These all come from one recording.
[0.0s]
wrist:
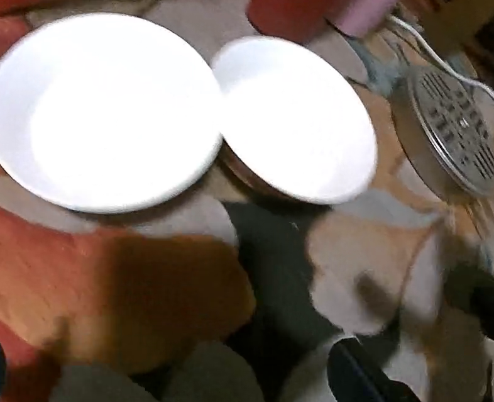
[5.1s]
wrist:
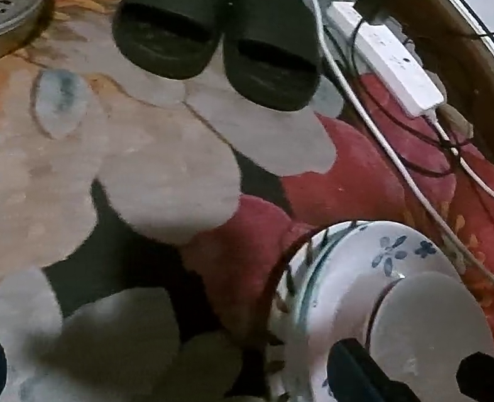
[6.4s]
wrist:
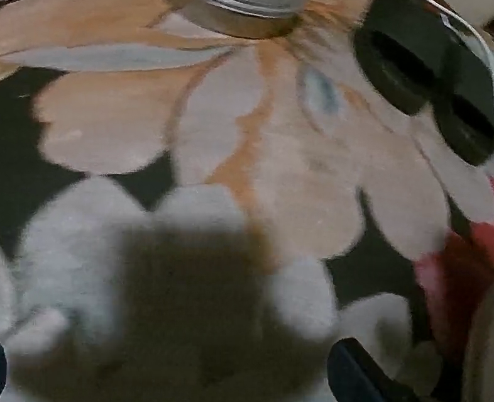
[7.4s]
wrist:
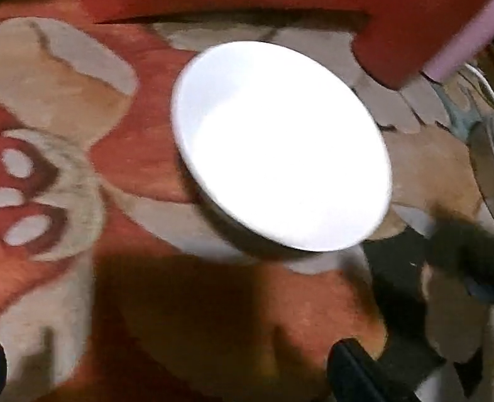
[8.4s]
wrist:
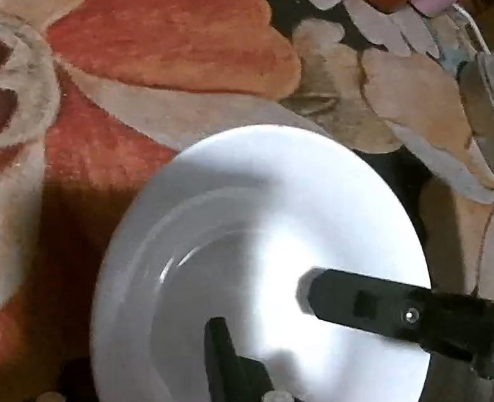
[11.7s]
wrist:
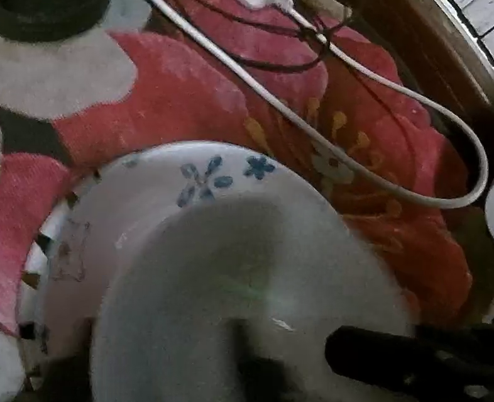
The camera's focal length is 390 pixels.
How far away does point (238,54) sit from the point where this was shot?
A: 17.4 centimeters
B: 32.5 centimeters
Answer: B
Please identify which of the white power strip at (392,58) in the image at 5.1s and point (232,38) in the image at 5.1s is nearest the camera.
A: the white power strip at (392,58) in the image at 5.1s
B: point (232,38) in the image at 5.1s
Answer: B
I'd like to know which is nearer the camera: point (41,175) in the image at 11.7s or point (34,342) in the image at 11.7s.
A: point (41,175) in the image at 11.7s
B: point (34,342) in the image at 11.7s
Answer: B
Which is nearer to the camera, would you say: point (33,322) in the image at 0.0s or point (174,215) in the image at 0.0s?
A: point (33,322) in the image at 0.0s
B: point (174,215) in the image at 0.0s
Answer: A
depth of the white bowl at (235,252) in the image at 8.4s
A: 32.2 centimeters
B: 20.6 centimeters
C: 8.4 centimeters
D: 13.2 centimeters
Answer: D
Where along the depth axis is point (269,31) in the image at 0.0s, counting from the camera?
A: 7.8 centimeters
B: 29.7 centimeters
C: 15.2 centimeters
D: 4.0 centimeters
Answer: B
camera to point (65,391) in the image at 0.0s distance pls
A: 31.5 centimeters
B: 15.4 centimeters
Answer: B
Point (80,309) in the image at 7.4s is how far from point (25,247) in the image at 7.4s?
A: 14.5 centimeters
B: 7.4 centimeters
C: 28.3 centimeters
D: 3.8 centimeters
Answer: D
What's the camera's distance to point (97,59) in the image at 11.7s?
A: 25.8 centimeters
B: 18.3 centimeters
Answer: A
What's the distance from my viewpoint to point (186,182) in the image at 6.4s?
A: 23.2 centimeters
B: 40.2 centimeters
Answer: A
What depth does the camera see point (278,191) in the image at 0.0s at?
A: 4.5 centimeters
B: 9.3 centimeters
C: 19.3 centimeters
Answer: C
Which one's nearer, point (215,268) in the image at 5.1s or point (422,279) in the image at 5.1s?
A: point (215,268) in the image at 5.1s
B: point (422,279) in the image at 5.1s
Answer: B
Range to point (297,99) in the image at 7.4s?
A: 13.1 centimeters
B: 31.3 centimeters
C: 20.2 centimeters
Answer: C
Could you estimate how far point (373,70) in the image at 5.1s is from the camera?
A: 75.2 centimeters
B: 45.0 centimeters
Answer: B
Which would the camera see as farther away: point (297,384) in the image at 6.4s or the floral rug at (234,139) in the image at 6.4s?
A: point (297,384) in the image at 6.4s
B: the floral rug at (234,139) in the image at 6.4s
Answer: B
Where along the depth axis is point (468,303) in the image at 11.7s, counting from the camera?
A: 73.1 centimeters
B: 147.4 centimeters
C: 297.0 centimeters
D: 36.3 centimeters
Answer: D
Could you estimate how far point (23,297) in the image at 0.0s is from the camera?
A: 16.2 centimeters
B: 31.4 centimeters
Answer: A
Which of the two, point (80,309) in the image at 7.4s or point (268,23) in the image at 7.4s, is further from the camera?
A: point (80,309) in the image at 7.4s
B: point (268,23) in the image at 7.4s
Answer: B
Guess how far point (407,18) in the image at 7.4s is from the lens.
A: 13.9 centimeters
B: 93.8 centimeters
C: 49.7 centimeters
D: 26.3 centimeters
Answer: D
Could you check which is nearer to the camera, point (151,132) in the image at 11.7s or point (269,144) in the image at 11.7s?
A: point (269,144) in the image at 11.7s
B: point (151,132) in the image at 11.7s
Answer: B
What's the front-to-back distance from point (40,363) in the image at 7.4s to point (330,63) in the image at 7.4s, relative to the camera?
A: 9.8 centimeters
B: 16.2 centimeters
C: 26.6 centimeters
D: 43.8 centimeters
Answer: B
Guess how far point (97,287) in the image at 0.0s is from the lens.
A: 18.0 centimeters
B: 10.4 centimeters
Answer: A
